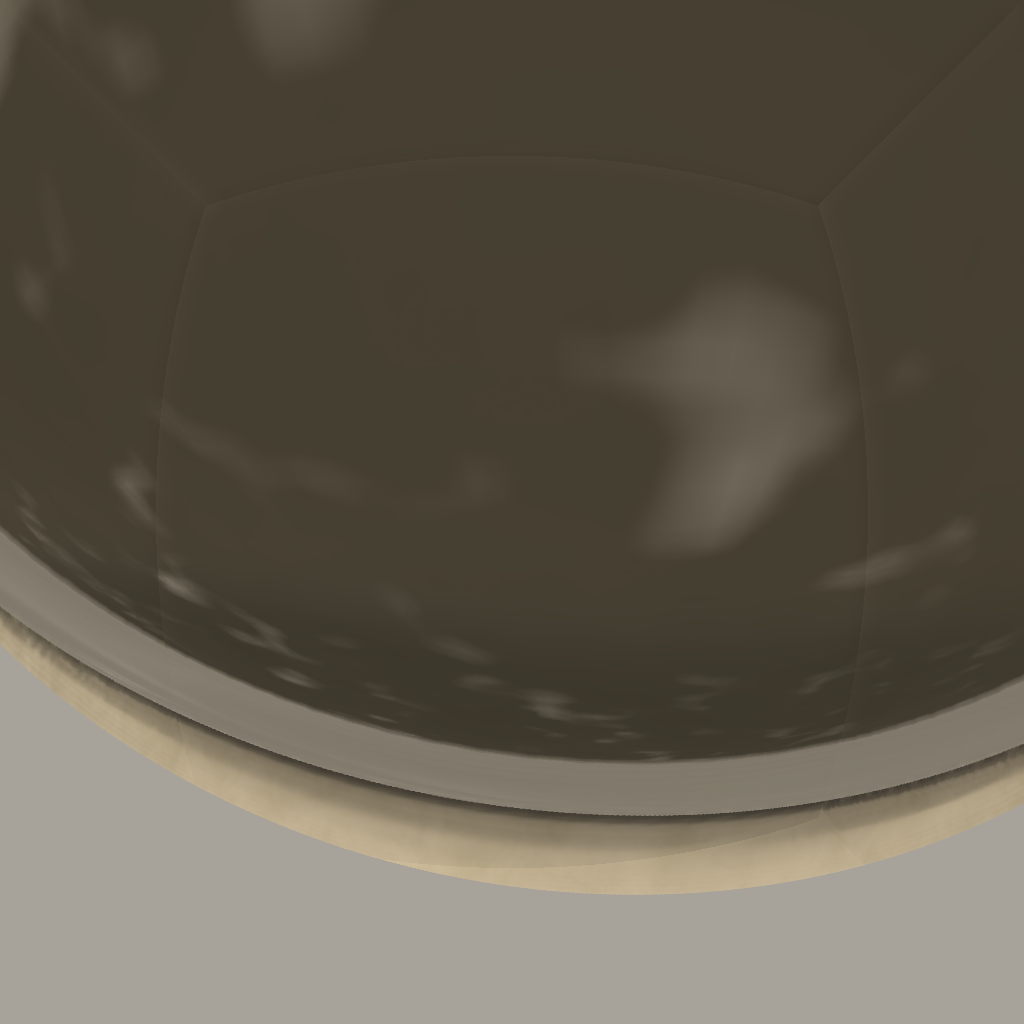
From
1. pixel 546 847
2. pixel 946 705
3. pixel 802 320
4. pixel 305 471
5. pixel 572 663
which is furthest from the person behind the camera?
pixel 546 847

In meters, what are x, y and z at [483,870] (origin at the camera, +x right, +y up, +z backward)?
(-0.076, -0.954, -0.942)

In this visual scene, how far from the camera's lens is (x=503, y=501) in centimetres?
11.7

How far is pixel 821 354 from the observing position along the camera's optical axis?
6.8 centimetres

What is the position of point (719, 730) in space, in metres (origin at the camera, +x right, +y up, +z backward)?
(0.173, -0.182, -0.321)

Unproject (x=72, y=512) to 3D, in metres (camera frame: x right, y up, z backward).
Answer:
(-0.255, 0.000, -0.175)

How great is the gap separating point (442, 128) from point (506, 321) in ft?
0.118

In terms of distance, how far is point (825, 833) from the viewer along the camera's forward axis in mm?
829

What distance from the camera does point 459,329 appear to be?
0.078 metres

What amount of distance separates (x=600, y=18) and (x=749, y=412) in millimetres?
76

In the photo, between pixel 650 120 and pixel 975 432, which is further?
pixel 975 432

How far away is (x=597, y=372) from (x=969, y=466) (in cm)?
10.9

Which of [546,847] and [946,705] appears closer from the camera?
[946,705]

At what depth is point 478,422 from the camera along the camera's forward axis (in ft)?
0.316

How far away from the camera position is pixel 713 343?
0.238ft

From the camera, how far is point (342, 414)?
0.324ft

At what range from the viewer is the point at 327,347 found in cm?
8.4

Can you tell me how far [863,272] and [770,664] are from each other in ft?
0.634

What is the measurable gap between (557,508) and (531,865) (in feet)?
4.081

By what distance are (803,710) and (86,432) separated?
0.443 m

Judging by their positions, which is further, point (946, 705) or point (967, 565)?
point (946, 705)

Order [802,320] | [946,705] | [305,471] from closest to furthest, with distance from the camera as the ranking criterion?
1. [802,320]
2. [305,471]
3. [946,705]

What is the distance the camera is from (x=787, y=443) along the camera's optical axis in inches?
3.43
